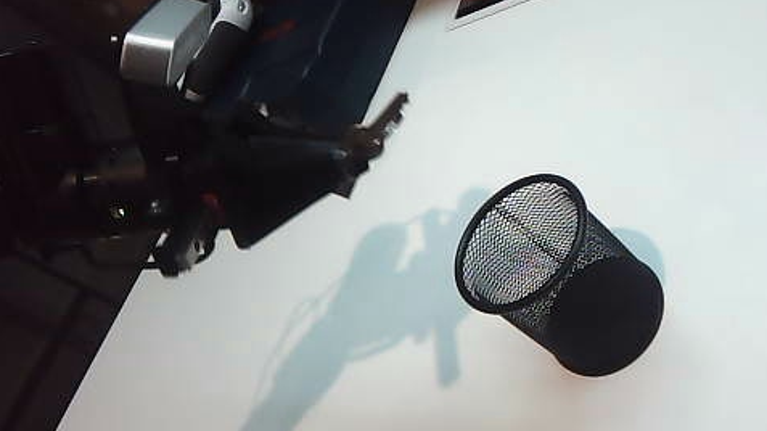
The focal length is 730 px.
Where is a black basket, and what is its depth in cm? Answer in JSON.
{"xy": [608, 304], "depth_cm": 41.9}
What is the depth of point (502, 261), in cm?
45.4
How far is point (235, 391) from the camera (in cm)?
72.9
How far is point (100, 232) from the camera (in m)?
0.41
